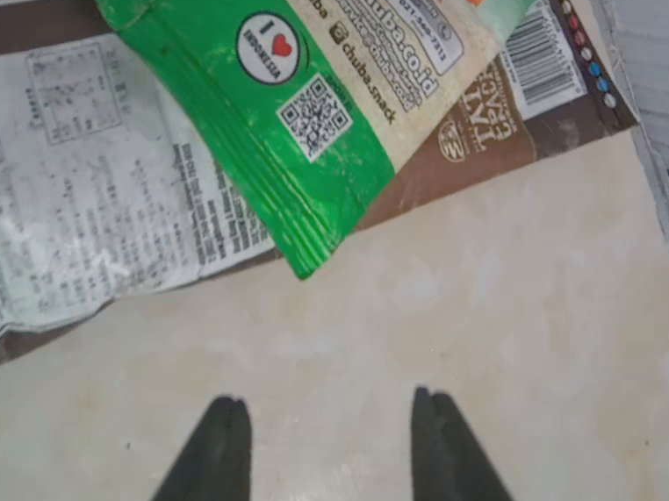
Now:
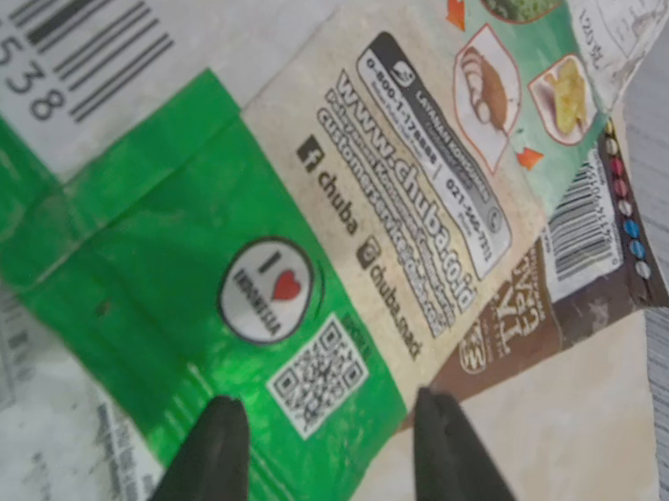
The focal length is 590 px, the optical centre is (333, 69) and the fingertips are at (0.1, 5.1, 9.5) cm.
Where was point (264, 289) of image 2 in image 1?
[265, 46]
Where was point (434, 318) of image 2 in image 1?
[402, 95]
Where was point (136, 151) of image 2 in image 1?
out of view
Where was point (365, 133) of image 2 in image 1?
out of view
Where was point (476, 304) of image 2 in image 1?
[441, 95]
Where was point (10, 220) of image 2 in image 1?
out of view
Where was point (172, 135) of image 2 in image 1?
out of view
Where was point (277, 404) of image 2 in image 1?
[285, 129]
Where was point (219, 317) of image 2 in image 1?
[237, 60]
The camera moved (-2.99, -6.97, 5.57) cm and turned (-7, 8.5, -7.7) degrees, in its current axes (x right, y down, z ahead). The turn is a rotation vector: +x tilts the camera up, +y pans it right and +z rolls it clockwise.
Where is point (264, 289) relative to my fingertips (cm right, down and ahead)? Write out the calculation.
Same point in image 1: (265, 46)
Lens distortion: small
Without the rotation = (265, 46) rotated by (7, -8.5, 7.7) degrees = (182, -44)
Shift in y = -44 - 289 = -333 px
Pixels from centre = -44 - 69 = -113 px
Depth = (focal length * move down - pixels from centre * move ahead) / shift = (590 * (-6.97) - (-113) * 5.57) / (-333) = (-4112.3 - (-629.41)) / (-333) = -3482.89 / (-333) = 10.5 cm
Right of the camera ≈ -1.2 cm
Down from the camera ≈ 3.6 cm
Offset = (right, down, depth) - fingertips = (-1.2, 3.6, 10.5) - (0.1, 5.1, 9.5) = (-1.3, -1.5, 1.0) cm
Between the fingers? no
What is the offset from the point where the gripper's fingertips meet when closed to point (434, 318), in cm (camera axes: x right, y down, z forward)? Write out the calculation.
Same point in image 1: (402, 95)
Lens distortion: small
Without the rotation = (402, 95) rotated by (7, -8.5, 7.7) degrees = (315, 26)
Shift in y = 26 - 318 = -292 px
Pixels from centre = 26 - 69 = -43 px
Depth = (focal length * move down - pixels from centre * move ahead) / shift = (590 * (-6.97) - (-43) * 5.57) / (-292) = (-4112.3 - (-239.51)) / (-292) = -3872.79 / (-292) = 13.3 cm
Right of the camera ≈ 2.3 cm
Down from the camera ≈ 5.2 cm
Offset = (right, down, depth) - fingertips = (2.3, 5.2, 13.3) - (0.1, 5.1, 9.5) = (2.2, 0.1, 3.8) cm
Between the fingers? no
